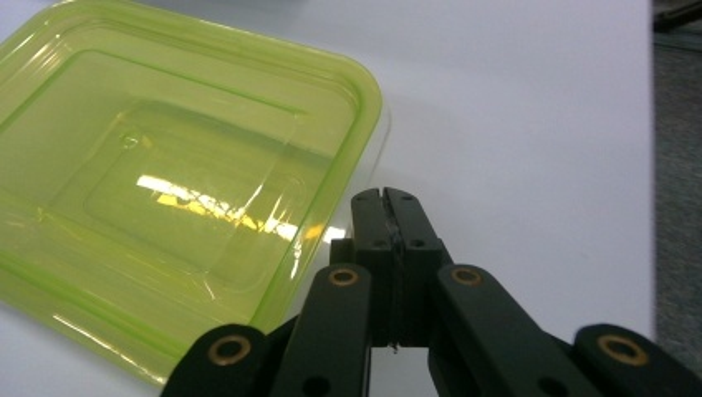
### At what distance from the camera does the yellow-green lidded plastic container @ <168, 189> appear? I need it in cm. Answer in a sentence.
The camera is 17.3cm from the yellow-green lidded plastic container @ <168, 189>.

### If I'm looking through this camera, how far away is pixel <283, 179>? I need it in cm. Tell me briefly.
Depth: 17.1cm.

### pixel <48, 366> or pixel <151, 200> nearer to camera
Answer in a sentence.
It's pixel <48, 366>.

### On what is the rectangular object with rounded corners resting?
On a white table-like surface

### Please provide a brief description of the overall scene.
A black robotic gripper with its jaws closed together extends from the bottom of the view over a plain white surface. To its left is a rectangular, translucent yellow-green plastic container or lid that reflects bright light. A dark grey, carpet-like floor is visible beyond the surface at the right edge.

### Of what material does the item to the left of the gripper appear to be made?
Translucent plastic

